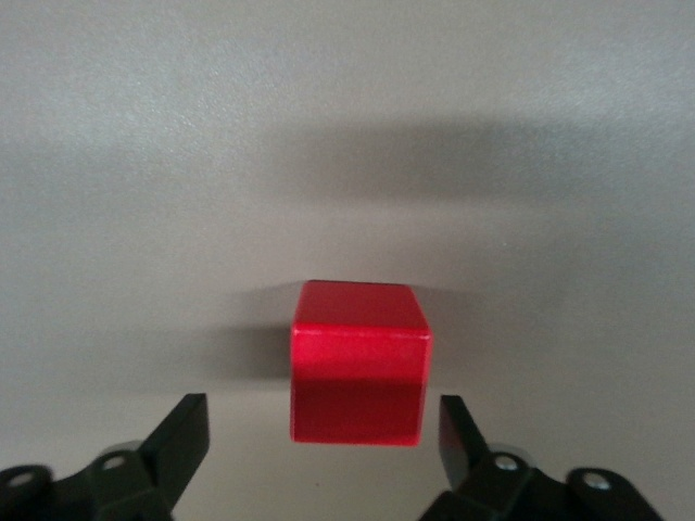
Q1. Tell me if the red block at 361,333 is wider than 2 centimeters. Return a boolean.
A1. True

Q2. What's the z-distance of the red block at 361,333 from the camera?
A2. Approx. 15.2 centimeters

